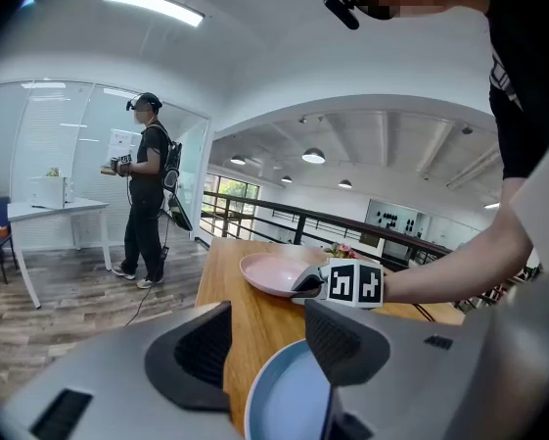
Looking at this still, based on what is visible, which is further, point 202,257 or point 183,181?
point 183,181

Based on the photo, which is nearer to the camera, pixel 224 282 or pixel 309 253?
pixel 224 282

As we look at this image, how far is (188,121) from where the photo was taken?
2.285 m

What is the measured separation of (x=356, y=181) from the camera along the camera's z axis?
611.2 centimetres

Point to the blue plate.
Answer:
(290, 423)

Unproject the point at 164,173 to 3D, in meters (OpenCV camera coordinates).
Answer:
(-0.875, -0.387, 0.998)

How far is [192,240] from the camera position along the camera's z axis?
103.64 inches

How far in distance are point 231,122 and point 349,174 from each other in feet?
18.771

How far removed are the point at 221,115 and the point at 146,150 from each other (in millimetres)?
2139

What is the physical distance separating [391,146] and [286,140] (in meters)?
3.610

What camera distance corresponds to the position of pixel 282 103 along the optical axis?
157.6cm

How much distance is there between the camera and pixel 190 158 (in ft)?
8.565

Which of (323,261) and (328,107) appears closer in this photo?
(323,261)

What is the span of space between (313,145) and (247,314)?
5.691 meters

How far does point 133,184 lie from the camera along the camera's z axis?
35.16 inches

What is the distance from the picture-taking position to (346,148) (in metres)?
4.667

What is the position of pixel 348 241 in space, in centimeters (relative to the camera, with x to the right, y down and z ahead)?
(337.9, 93.8, 627.9)

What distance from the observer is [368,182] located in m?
5.862
